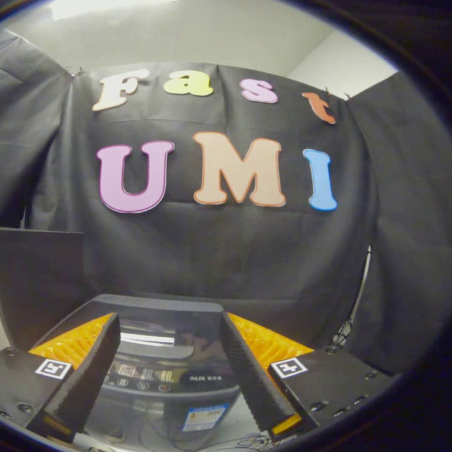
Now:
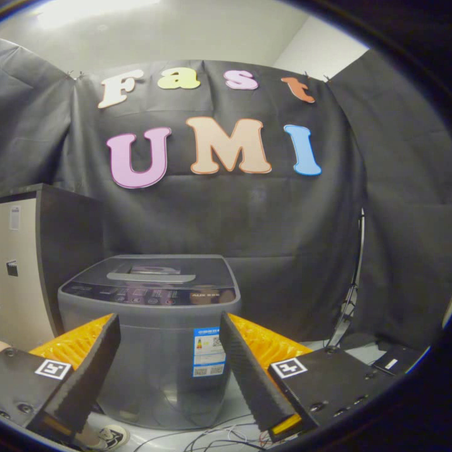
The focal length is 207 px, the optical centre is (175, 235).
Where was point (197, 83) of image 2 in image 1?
[209, 90]
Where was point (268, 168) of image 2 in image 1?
[281, 200]
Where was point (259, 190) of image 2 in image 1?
[268, 227]
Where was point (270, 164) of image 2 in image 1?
[285, 196]
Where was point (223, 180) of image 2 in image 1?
[230, 212]
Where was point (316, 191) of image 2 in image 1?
[328, 229]
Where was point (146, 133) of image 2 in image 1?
[144, 147]
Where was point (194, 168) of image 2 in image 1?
[198, 196]
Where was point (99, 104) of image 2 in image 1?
[94, 106]
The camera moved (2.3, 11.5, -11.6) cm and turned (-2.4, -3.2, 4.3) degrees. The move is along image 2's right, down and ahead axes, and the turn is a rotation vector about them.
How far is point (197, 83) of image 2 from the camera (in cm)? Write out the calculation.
In image 1: (209, 90)
Lens distortion: too large to triangulate
Estimated depth ≈ 74.8 cm
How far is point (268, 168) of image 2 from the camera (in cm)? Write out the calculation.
In image 1: (281, 200)
Lens distortion: too large to triangulate
Estimated depth ≈ 73.9 cm
